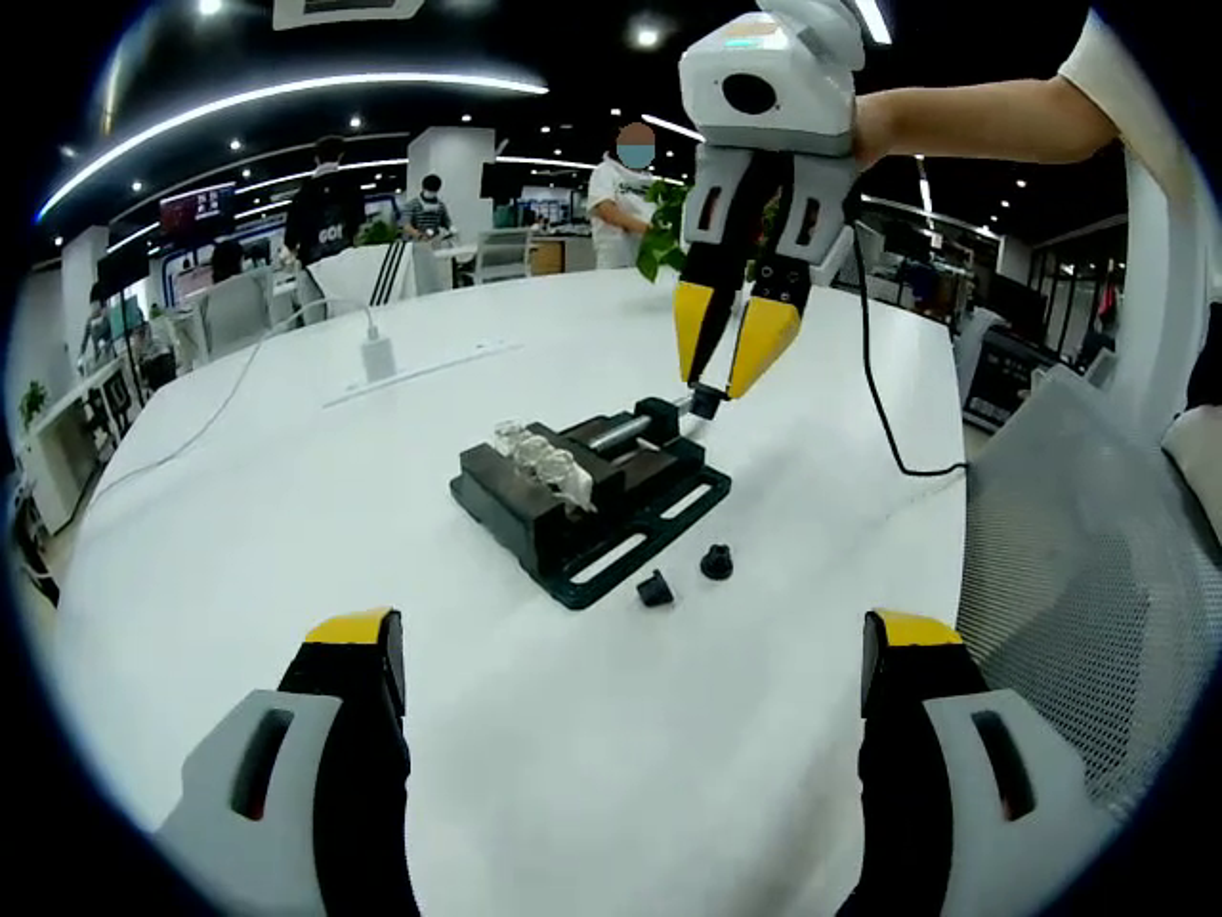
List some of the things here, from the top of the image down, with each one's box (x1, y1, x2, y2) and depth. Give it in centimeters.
1. black monitor: [479, 162, 523, 203]; 356.6 cm
2. green potted plant: [638, 180, 689, 283]; 73.3 cm
3. green potted plant: [355, 220, 399, 246]; 250.9 cm
4. black monitor: [884, 220, 932, 264]; 371.7 cm
5. gray office chair: [474, 229, 533, 285]; 308.6 cm
6. white power adapter: [361, 321, 397, 384]; 41.7 cm
7. black bench vise: [451, 399, 731, 609]; 25.1 cm
8. clear plastic part: [493, 420, 531, 458]; 22.8 cm
9. clear plastic part: [512, 436, 552, 476]; 21.8 cm
10. clear plastic part: [537, 449, 575, 489]; 20.9 cm
11. small black knob: [701, 544, 733, 581]; 20.9 cm
12. small black knob: [636, 569, 674, 608]; 19.0 cm

